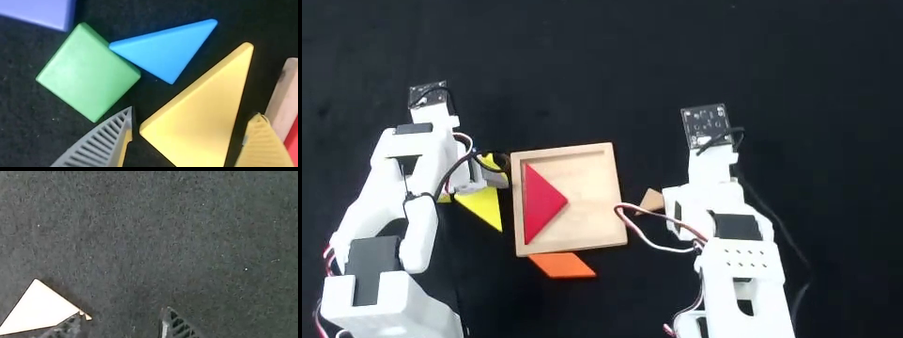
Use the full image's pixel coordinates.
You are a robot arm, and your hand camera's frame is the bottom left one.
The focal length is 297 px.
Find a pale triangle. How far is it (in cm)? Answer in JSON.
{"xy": [37, 310], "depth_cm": 15.3}
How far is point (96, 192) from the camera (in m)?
0.168
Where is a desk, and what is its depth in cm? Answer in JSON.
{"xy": [200, 208], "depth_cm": 17.2}
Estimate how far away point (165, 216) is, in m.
0.170
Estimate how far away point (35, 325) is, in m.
0.153
